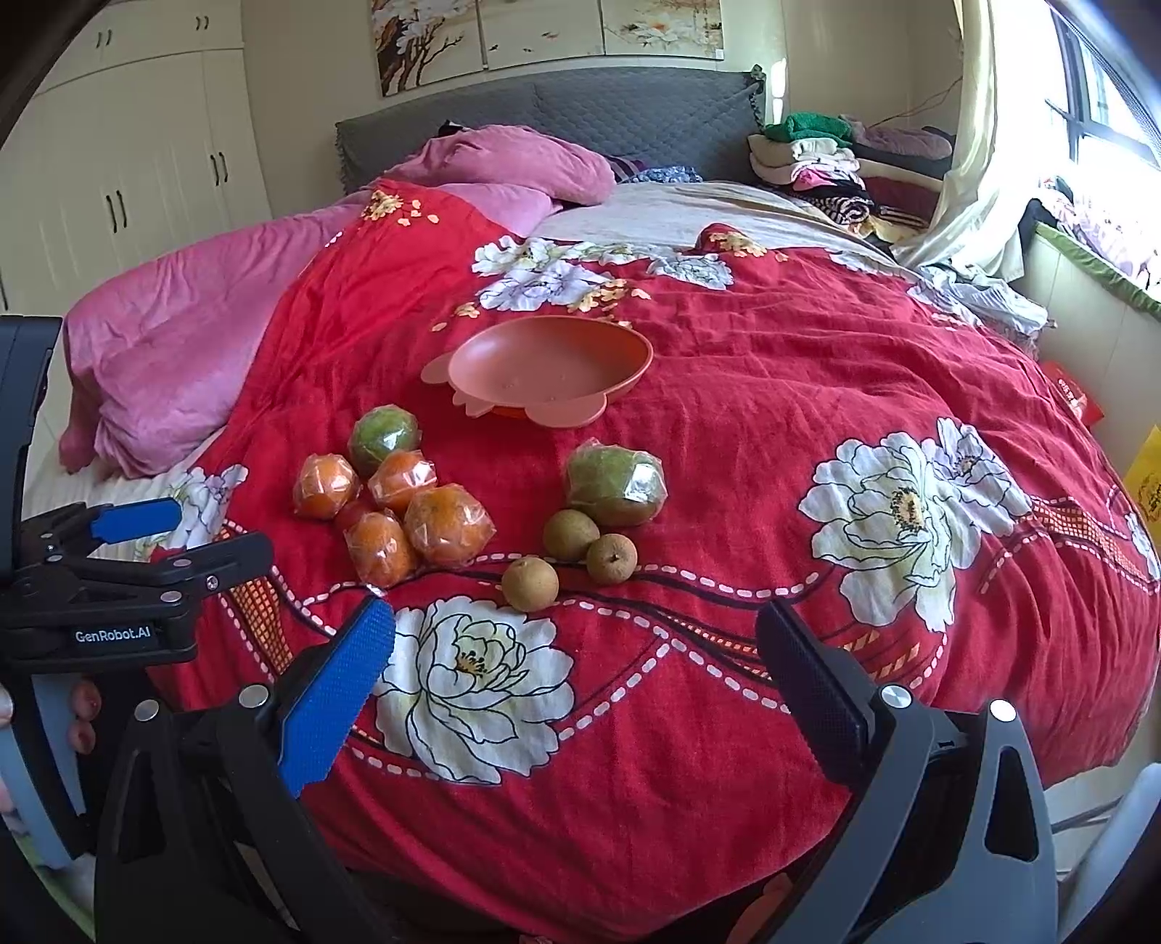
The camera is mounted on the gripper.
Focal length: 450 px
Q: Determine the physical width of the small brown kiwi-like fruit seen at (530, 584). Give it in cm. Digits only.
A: 2.6
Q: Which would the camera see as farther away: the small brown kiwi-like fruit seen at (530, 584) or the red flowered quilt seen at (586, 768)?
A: small brown kiwi-like fruit
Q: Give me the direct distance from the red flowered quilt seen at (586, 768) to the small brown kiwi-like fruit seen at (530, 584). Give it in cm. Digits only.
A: 8.3
